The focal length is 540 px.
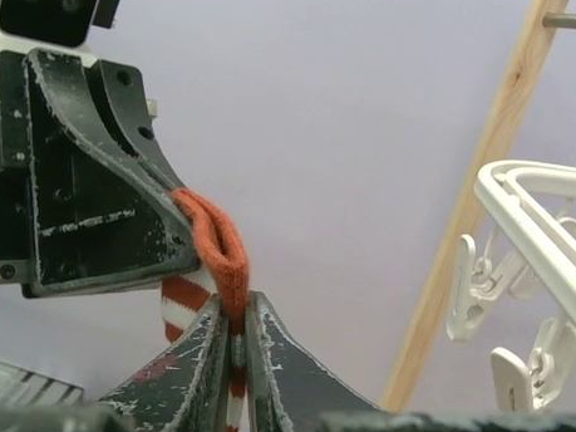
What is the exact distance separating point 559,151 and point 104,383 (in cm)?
61.0

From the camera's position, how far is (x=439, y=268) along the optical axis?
484 mm

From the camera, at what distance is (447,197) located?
59.9cm

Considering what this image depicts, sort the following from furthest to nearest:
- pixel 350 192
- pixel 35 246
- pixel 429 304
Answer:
pixel 350 192
pixel 429 304
pixel 35 246

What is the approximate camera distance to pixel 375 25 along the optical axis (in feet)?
1.810

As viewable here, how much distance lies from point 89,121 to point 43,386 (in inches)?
23.38

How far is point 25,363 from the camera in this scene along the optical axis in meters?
0.698

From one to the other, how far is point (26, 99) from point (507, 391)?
0.214 meters

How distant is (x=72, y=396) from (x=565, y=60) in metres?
0.691

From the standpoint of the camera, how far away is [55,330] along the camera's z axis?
2.244ft

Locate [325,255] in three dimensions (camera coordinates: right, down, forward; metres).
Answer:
(0.042, 0.045, 0.627)

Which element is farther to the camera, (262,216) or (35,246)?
(262,216)

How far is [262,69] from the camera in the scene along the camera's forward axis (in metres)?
0.570

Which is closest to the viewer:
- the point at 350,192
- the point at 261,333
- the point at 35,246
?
the point at 261,333

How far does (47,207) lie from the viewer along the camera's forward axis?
0.668ft

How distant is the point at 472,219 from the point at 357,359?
26.9 centimetres

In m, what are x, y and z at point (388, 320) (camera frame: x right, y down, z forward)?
(0.117, 0.124, 0.646)

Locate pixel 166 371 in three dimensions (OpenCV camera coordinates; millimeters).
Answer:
(-21, 26, 90)

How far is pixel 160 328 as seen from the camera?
2.204ft

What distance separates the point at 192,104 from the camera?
1.918ft

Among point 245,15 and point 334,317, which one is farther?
point 334,317

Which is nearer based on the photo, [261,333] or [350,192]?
[261,333]

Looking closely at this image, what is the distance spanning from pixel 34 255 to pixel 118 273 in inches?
1.65
